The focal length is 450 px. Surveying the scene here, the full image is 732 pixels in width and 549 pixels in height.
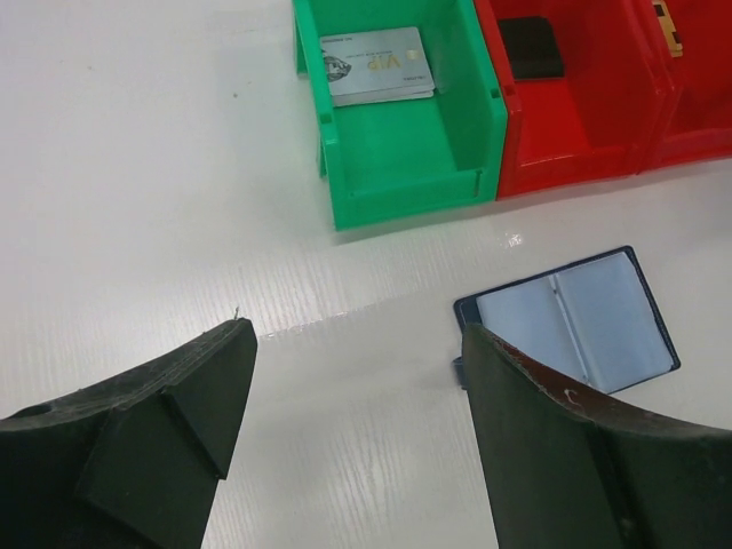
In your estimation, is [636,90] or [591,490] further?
[636,90]

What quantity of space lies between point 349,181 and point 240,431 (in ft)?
0.65

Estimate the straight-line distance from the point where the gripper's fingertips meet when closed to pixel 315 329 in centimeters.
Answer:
17.8

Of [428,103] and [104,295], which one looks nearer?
[104,295]

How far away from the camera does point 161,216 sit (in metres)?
0.33

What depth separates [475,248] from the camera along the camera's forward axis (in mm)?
349

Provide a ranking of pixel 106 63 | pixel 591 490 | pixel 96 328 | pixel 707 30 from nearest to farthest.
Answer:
pixel 591 490, pixel 96 328, pixel 106 63, pixel 707 30

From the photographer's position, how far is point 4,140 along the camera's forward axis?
32.2 cm

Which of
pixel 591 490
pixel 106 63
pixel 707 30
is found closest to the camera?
pixel 591 490

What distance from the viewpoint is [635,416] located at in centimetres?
7.3

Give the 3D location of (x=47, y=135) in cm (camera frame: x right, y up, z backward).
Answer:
(-23.8, 10.6, -32.6)

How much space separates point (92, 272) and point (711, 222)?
49.5 centimetres

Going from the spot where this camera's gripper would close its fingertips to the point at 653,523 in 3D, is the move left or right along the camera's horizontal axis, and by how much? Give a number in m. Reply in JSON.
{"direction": "right", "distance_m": 0.039}

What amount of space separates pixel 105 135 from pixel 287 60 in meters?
0.15

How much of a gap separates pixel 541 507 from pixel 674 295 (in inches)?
14.01

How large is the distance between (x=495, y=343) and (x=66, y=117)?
14.28 inches

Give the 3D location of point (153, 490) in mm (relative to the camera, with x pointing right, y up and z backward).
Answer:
(-41, -40, -84)

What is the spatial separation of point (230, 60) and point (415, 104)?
0.15 metres

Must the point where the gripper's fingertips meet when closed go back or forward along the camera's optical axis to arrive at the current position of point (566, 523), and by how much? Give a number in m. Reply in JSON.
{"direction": "back", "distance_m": 0.077}

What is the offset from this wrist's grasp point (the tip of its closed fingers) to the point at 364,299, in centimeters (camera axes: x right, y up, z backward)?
(0.0, 0.1, -18.1)

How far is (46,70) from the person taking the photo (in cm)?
33.5

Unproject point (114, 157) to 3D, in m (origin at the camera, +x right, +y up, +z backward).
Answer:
(-0.190, 0.090, -0.329)

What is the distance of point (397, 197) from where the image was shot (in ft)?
1.00

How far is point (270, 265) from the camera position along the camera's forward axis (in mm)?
327

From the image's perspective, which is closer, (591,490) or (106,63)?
(591,490)

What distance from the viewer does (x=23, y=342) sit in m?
0.30

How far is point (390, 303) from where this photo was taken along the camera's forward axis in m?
0.33
